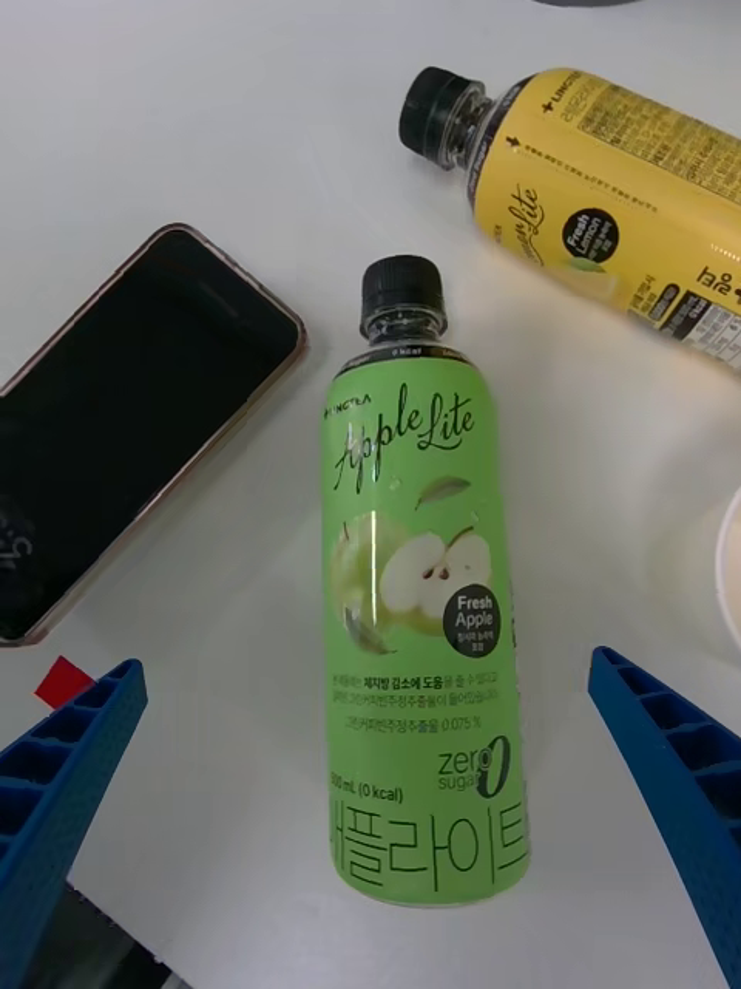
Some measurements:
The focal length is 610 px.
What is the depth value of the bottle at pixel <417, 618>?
Approx. 17.6 cm
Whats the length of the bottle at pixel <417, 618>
Approx. 20.4 cm
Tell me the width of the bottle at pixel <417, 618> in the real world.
Approx. 5.9 cm
